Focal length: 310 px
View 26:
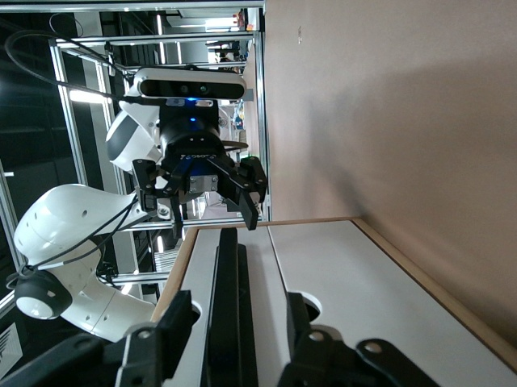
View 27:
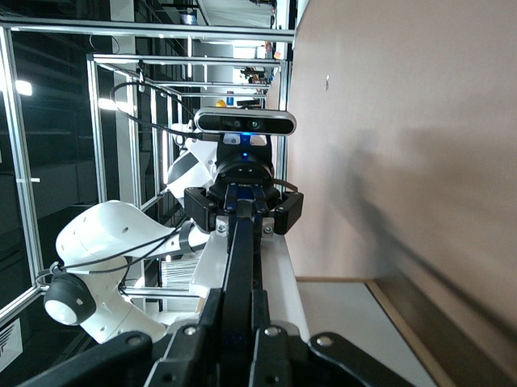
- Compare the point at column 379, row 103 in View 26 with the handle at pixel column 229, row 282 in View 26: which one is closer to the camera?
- Going with the handle at pixel column 229, row 282 in View 26.
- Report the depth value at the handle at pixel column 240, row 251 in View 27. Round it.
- The camera is 19 cm from the handle at pixel column 240, row 251 in View 27.
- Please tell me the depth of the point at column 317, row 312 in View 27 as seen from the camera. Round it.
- Close to 31 cm.
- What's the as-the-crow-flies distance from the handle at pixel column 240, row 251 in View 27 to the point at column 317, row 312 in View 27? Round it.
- About 16 cm, straight-line.
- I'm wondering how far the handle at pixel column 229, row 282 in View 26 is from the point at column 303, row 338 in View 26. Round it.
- Roughly 9 cm in a straight line.
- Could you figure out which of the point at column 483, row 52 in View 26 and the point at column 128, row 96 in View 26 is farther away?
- That would be the point at column 128, row 96 in View 26.
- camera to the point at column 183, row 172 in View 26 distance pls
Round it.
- Depth: 32 cm.
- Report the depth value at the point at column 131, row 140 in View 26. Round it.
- Roughly 43 cm.
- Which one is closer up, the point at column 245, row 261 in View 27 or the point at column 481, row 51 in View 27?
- Closer: the point at column 245, row 261 in View 27
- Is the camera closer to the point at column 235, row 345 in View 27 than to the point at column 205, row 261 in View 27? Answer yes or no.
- Yes
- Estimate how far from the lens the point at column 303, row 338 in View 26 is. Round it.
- The camera is 11 cm from the point at column 303, row 338 in View 26.
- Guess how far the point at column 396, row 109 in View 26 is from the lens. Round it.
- It's about 27 cm away.
